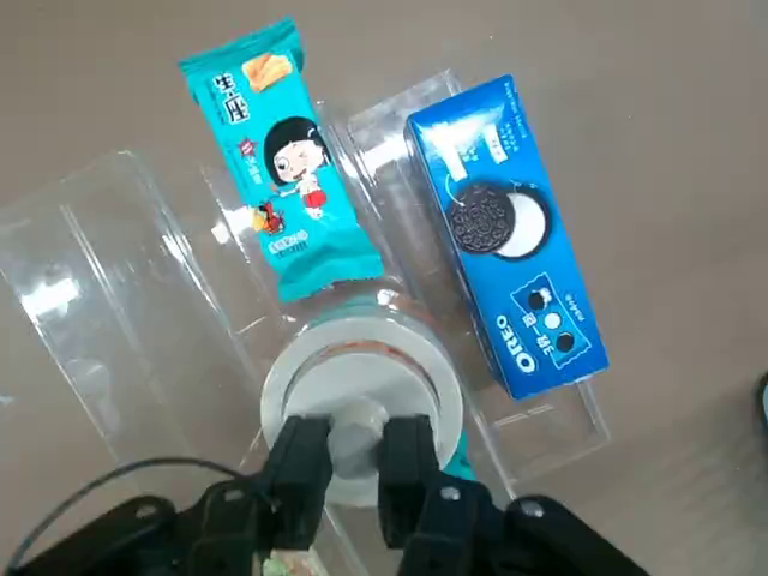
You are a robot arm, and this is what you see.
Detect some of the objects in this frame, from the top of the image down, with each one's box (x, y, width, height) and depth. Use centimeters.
teal snack packet: [180, 18, 204, 283]; 20.7 cm
clear plastic tray: [0, 73, 607, 503]; 34.5 cm
blue Oreo box: [406, 76, 202, 322]; 25.7 cm
teal snack packet: [444, 430, 31, 51]; 23.4 cm

